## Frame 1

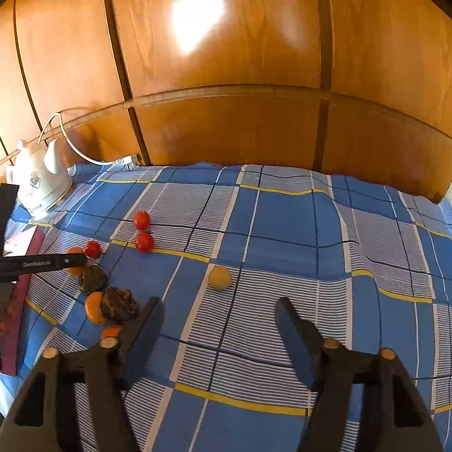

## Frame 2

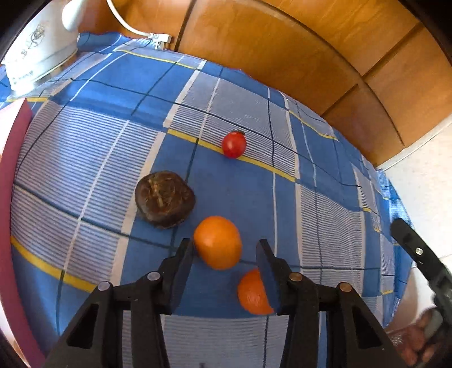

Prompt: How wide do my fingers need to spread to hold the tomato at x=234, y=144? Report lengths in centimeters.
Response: 2.6 centimetres

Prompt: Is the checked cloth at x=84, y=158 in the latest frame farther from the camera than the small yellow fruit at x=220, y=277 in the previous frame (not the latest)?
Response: nope

